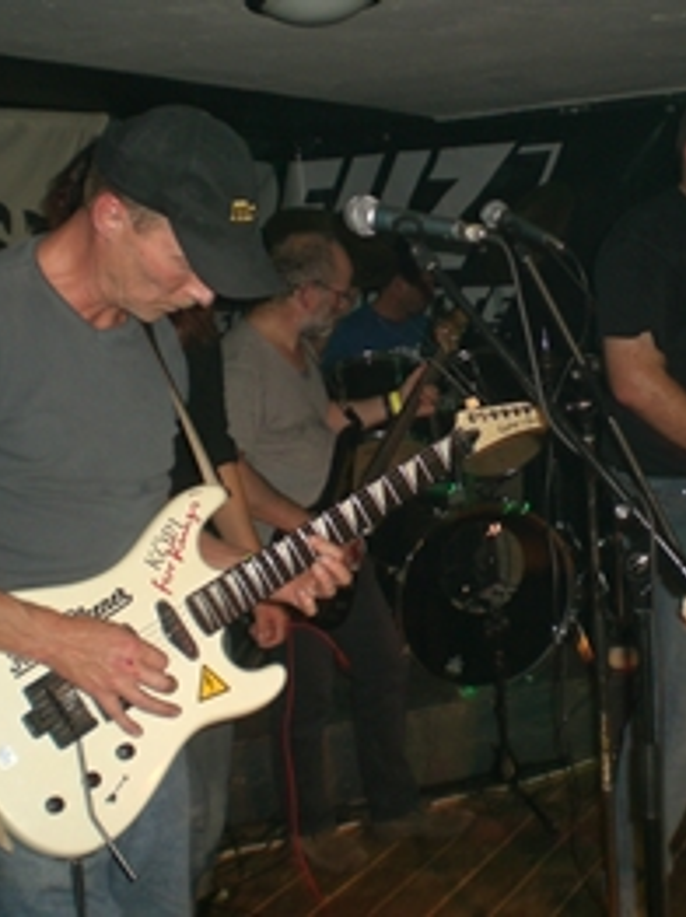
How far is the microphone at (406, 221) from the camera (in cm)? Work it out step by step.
Edge pixels: (342, 214), (483, 224)
Real size parallel to the image plane ≈ 18.6 cm
Size in the image = √((483 - 342)² + (224 - 214)²) = 141 px
Focal length ≈ 1340 px
Depth = focal length × real size / size in the image = 1340 × 18.6 / 141 = 176.8 cm
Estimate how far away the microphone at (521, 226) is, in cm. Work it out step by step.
Edge pixels: (481, 208), (567, 252)
Real size parallel to the image plane ≈ 17.6 cm
Size in the image = √((567 - 481)² + (252 - 208)²) = 97 px
Depth = focal length × real size / size in the image = 1340 × 17.6 / 97 = 243.1 cm
